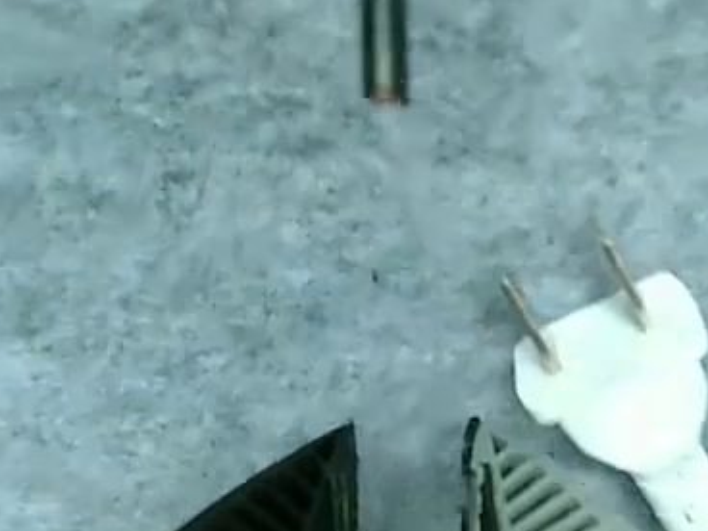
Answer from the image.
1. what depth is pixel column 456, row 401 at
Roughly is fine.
13 centimeters.
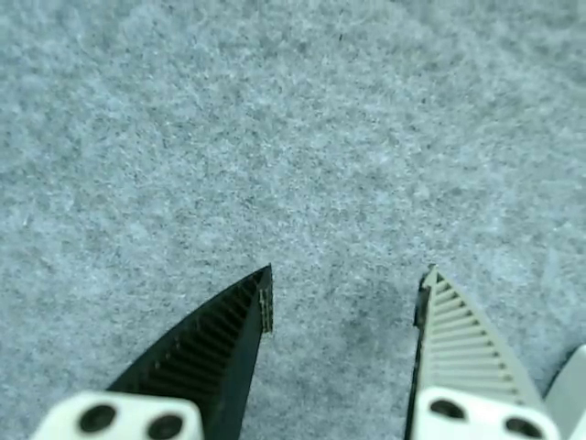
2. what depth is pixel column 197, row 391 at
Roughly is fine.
8 centimeters.
